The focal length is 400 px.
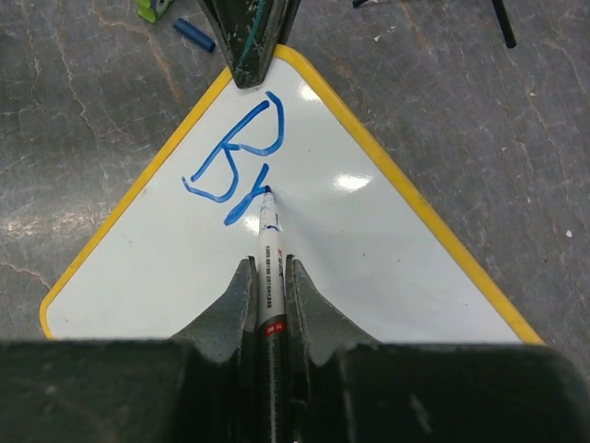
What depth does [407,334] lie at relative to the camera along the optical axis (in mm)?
188

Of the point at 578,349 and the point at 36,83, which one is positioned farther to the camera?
the point at 578,349

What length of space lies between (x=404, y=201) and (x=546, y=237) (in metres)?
0.328

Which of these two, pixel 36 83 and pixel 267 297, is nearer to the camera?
pixel 267 297

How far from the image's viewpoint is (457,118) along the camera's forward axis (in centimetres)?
42.6

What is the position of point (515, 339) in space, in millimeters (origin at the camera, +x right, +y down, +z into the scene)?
(94, 50, 172)

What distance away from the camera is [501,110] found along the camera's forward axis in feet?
1.440

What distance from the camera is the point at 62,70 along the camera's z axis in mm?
355

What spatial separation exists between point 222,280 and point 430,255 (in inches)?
4.34

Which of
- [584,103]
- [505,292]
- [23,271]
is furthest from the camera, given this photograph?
[584,103]

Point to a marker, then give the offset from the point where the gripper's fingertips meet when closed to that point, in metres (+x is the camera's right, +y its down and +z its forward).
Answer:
(268, 249), offset (-0.002, -0.007, -0.003)

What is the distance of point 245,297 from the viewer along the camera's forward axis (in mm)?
98

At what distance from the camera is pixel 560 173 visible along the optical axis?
0.439m

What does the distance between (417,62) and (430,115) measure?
0.062 m

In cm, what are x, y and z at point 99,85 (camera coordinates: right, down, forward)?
(-18.0, -12.5, 35.9)

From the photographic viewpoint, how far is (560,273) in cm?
41.5

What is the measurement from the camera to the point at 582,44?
0.478 meters

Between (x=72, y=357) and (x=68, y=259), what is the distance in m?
0.341
